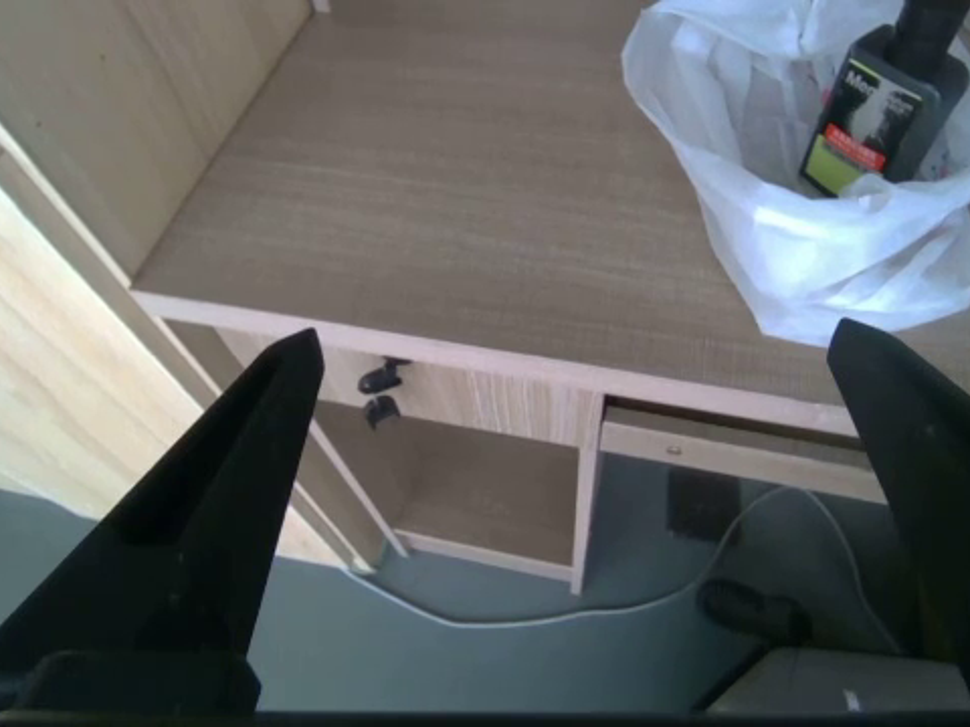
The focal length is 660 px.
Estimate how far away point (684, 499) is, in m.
1.02
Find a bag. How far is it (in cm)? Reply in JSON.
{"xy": [863, 255], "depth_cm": 32.2}
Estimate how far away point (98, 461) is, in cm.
71.9
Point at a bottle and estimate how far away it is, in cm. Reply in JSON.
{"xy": [904, 79], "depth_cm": 35.3}
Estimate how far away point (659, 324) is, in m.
0.38
